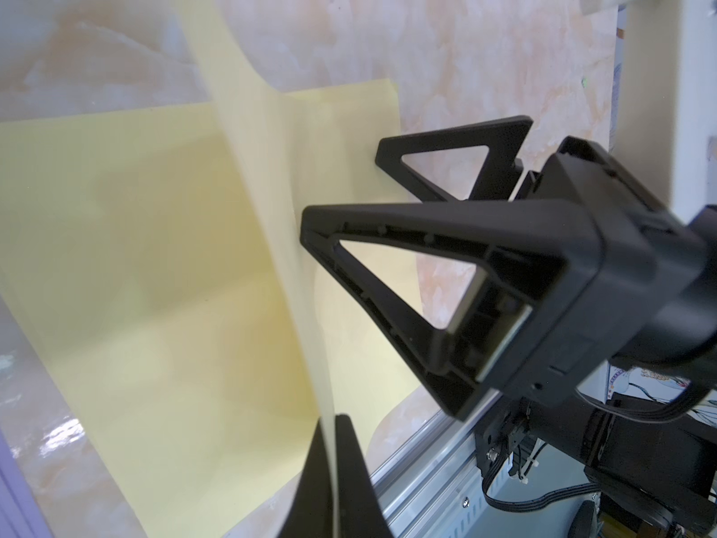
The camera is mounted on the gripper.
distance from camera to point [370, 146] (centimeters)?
Its depth is about 18.1 cm.

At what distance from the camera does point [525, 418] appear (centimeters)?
That's 35.8 cm.

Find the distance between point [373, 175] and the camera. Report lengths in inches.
It's roughly 7.3 in from the lens.

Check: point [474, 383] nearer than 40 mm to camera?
No

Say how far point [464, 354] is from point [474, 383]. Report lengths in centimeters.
About 0.8 cm, straight-line.

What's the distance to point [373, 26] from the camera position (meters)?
Its depth is about 0.170 m.

